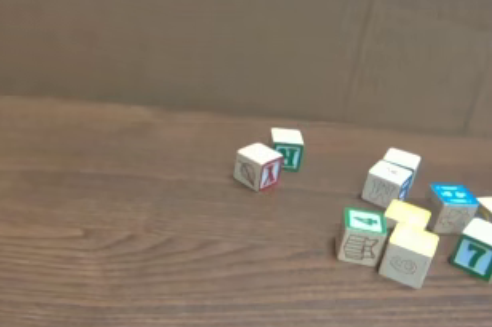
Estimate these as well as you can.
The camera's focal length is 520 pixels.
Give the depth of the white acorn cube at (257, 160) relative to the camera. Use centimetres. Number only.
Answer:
46.0
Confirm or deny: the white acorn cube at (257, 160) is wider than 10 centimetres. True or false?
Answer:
False
